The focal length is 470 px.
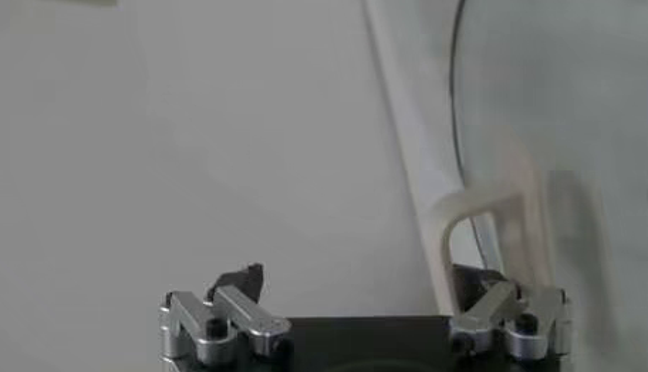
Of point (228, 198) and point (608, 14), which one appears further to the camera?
point (228, 198)

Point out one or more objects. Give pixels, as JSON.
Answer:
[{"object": "glass", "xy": [627, 111]}]

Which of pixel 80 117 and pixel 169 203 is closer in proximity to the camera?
pixel 80 117

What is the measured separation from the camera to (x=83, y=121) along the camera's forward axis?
52.4cm

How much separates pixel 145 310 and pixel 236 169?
0.221m

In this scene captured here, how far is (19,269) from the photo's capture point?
571mm

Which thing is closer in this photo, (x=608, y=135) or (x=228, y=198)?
(x=608, y=135)

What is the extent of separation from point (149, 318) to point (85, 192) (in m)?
0.182

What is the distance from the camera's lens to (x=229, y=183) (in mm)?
564

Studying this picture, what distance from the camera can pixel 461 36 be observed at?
0.891ft

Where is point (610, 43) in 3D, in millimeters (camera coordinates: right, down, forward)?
(95, -47, 150)

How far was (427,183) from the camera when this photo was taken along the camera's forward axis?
1.596 feet

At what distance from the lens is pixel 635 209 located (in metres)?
0.163

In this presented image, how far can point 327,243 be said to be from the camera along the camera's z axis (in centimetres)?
60.2

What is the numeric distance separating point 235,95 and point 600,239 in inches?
16.66

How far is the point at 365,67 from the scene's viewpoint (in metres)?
0.537

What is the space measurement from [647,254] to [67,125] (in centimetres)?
54.8

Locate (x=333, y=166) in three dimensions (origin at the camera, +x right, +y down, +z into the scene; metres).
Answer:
(0.011, -0.024, 0.571)
